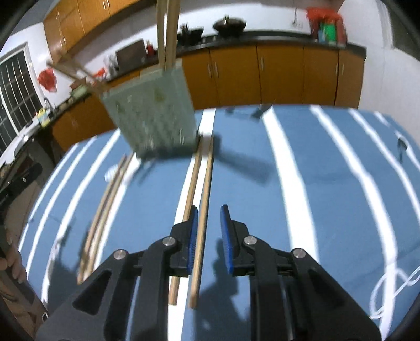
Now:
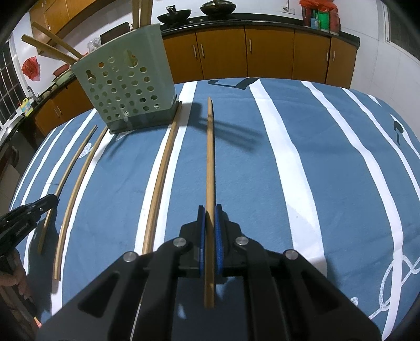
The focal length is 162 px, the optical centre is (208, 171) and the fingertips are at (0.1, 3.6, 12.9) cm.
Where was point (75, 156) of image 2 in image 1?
[104, 178]
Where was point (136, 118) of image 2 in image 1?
[162, 148]
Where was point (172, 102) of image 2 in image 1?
[195, 135]
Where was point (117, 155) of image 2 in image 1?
[146, 182]
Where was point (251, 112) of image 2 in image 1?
[265, 145]
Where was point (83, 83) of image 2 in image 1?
[113, 114]
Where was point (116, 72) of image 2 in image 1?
[145, 106]
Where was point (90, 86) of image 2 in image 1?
[120, 117]
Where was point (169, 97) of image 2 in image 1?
[193, 130]
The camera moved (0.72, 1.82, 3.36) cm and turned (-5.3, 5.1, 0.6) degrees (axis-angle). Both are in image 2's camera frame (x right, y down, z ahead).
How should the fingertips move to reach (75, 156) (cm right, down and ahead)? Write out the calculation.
Match in image 1: (104, 178)
Lens distortion: too large to triangulate
Depth ≈ 21.3 cm
Right of the camera ≈ -23.6 cm
Down from the camera ≈ -2.6 cm
Offset = (right, down, depth) - fingertips = (-23.6, -2.6, 21.3) - (0.1, 3.6, 12.9) = (-23.7, -6.2, 8.4) cm
Between the fingers? no
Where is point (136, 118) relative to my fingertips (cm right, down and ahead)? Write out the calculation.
Match in image 1: (162, 148)
Lens distortion: too large to triangulate
Depth ≈ 21.6 cm
Right of the camera ≈ -10.9 cm
Down from the camera ≈ -7.8 cm
Offset = (right, down, depth) - fingertips = (-10.9, -7.8, 21.6) - (0.1, 3.6, 12.9) = (-11.0, -11.4, 8.7) cm
Between the fingers? no
